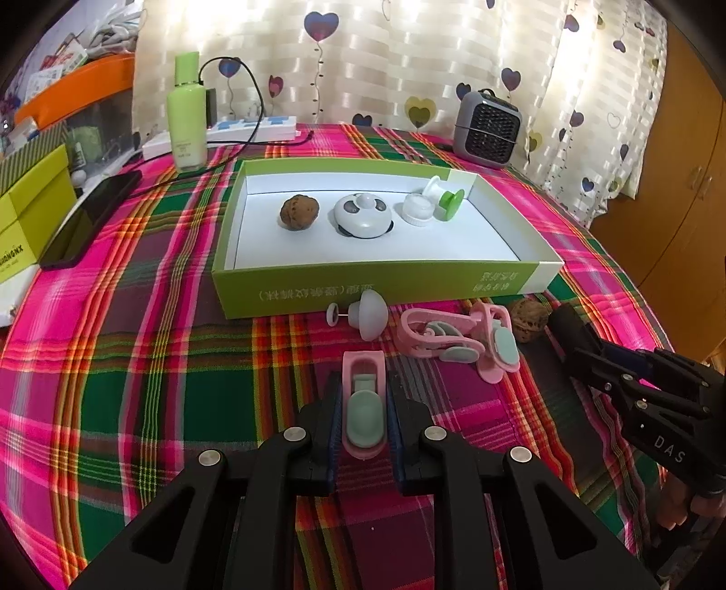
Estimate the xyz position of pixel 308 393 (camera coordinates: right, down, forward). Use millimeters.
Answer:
(-25, 40, 125)

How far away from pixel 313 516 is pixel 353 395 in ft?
0.182

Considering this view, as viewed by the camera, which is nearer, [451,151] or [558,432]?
[558,432]

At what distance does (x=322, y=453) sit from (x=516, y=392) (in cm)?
12.2

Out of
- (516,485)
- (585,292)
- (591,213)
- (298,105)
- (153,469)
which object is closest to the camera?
(516,485)

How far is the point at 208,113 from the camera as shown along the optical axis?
29.4cm

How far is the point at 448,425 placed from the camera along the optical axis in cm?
12.3

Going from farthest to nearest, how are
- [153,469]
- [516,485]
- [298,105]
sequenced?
[298,105] > [153,469] > [516,485]

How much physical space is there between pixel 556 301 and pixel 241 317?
9.39 inches

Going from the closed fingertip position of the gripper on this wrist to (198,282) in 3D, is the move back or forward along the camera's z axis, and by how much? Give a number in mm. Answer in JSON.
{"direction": "forward", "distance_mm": 24}

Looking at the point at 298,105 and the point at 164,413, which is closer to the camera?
the point at 164,413

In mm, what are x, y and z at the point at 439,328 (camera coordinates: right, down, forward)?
(41, 11, 145)

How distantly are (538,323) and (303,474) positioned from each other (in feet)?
0.508

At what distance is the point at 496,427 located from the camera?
0.125 m

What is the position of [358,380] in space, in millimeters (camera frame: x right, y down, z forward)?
(-2, 30, 116)

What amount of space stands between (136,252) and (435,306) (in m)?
0.230

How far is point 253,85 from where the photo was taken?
0.381 meters

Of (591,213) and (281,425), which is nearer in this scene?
(281,425)

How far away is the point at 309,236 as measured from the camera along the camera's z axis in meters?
0.196

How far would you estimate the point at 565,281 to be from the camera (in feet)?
0.728

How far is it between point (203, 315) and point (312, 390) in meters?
0.077

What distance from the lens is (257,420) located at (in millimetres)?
112

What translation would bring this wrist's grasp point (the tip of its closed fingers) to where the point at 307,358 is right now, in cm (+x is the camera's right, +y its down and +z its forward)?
(-2.7, -1.0, 0.5)

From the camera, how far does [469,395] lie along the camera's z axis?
0.135 m

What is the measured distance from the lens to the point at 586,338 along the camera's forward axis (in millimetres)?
137

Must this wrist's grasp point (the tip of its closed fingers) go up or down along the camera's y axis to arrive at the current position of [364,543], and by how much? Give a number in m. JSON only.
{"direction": "down", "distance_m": 0.060}

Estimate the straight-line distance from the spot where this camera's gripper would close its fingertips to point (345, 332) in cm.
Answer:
3.0
